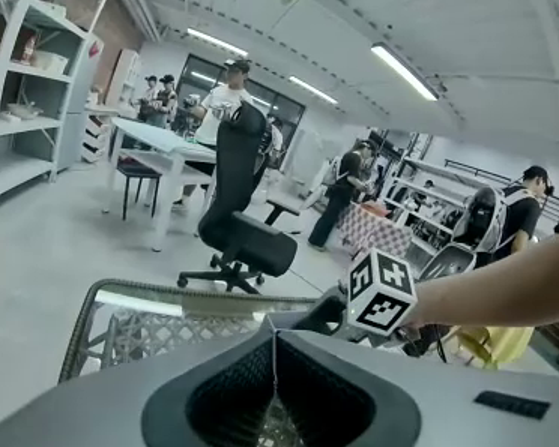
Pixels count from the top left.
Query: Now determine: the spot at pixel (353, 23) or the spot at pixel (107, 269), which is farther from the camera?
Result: the spot at pixel (353, 23)
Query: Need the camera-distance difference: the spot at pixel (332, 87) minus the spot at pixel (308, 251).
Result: approximately 4.3 feet
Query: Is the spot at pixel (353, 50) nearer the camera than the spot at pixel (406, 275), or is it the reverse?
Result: the spot at pixel (406, 275)
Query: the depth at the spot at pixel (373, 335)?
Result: approximately 1.0 feet
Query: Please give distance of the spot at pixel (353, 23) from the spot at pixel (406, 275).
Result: approximately 9.7 feet
